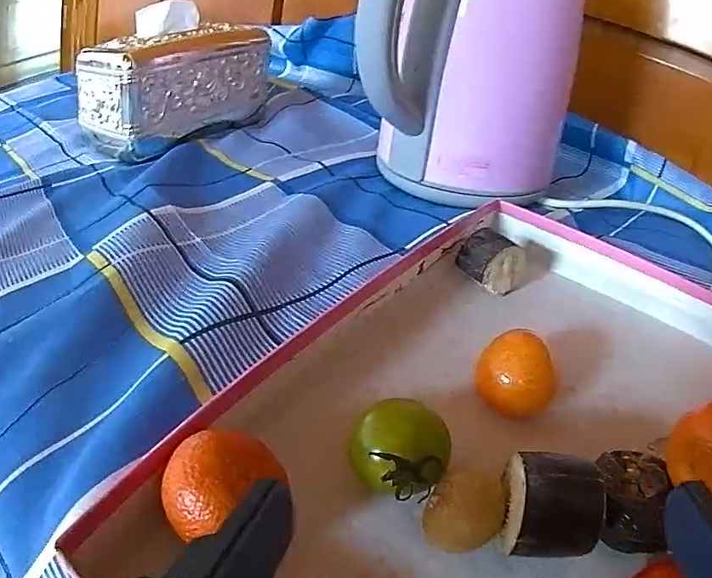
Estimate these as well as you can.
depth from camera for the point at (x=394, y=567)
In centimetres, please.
14.5
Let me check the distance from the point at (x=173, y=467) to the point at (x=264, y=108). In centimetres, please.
46.4
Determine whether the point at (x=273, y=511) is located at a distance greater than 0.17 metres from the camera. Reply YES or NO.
NO
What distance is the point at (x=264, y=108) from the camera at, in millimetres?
529
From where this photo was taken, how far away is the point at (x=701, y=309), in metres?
0.255
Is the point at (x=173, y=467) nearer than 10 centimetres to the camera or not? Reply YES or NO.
NO
